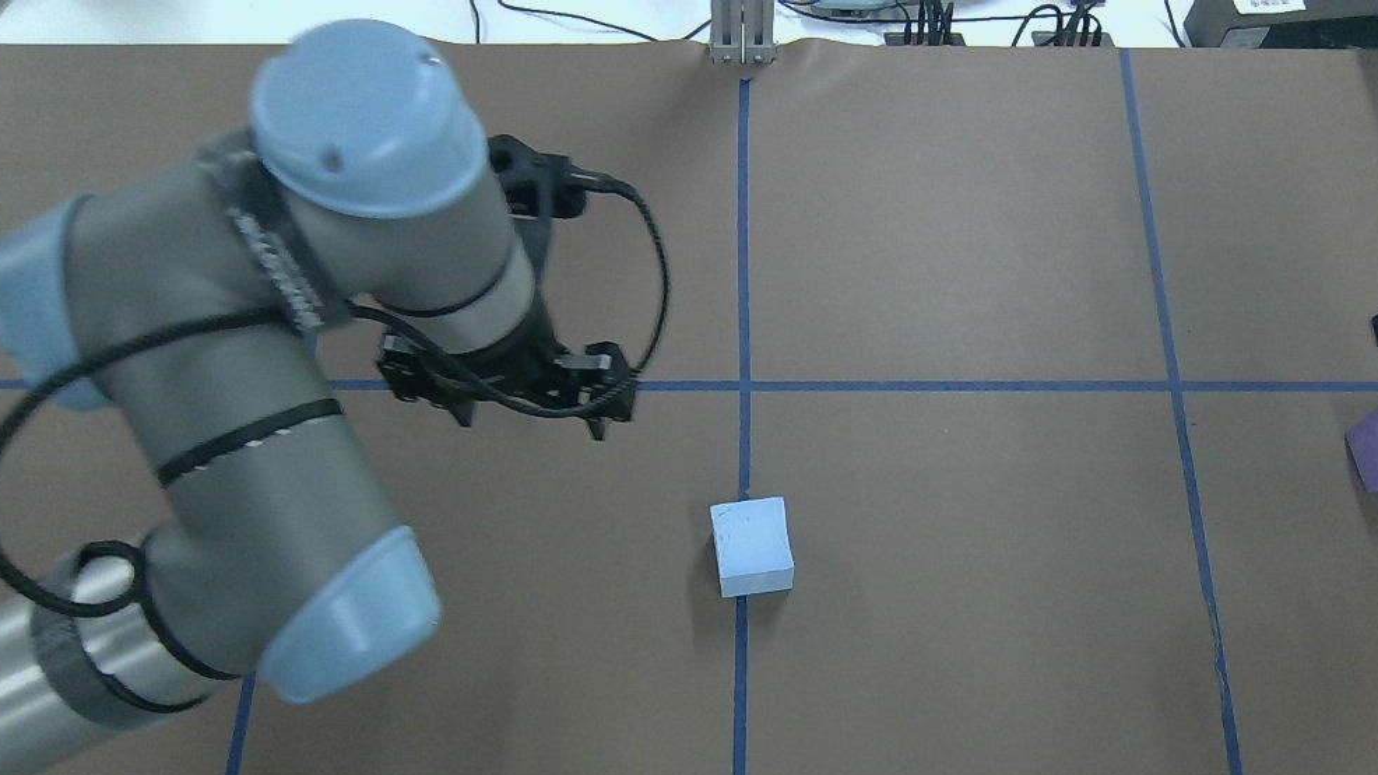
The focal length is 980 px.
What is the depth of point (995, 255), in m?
0.950
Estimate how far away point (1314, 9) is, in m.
1.125
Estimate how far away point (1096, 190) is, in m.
0.983
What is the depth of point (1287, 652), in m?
0.818
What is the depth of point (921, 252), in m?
0.951
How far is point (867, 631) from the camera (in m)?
0.820
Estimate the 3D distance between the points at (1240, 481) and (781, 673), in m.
0.442
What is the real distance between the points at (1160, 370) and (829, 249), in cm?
33.1
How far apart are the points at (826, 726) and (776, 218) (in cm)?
49.7
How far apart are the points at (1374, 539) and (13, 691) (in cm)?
95.6
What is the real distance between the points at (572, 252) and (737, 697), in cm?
45.8
